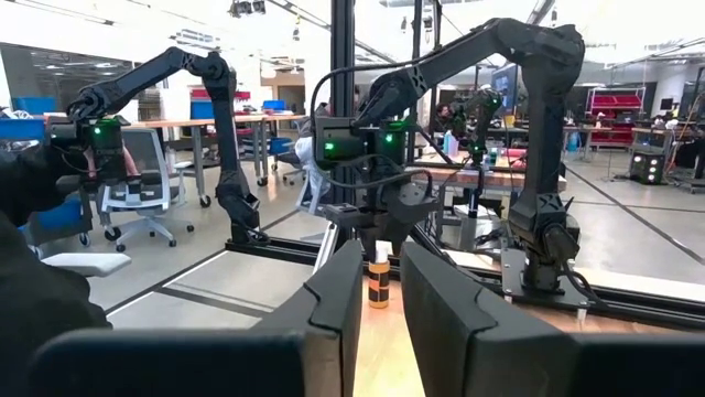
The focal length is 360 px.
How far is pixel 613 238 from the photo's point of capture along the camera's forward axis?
3.176 meters

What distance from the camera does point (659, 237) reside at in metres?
3.205

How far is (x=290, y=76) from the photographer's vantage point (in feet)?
17.248

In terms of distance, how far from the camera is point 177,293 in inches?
88.45

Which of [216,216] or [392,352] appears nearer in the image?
[392,352]

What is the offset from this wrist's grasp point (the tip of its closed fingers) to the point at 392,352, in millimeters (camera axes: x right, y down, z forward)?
(45, 190, 366)

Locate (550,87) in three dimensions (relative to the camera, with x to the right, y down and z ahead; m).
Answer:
(0.284, -0.153, 0.506)

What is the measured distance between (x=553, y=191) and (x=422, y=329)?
55.7 centimetres

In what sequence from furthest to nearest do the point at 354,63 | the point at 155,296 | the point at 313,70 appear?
the point at 313,70
the point at 155,296
the point at 354,63

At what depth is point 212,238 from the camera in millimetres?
3219

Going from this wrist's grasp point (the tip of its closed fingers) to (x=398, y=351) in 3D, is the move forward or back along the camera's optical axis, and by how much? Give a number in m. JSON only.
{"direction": "forward", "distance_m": 0.368}

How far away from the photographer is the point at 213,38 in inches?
198.38

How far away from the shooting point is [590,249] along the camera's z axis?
9.712ft

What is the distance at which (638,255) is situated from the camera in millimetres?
2832

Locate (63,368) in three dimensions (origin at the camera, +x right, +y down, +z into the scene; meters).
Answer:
(-0.027, 0.017, 0.034)

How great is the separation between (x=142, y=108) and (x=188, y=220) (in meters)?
1.163

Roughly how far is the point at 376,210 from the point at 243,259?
243.7 centimetres

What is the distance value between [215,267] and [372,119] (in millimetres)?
2455

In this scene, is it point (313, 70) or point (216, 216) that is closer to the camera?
point (216, 216)

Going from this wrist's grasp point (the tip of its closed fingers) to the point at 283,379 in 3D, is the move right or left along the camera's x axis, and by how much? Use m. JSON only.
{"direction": "left", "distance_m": 0.017}

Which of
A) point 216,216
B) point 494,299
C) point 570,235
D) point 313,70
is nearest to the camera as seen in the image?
point 494,299

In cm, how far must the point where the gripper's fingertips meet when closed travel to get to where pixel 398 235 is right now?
46.4

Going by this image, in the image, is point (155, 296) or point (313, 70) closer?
point (155, 296)

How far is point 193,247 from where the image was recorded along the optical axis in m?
3.013

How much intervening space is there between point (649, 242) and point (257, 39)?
5.141 metres

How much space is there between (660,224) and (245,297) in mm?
4024

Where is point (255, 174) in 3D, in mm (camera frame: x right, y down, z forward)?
(-1333, -290, 4999)
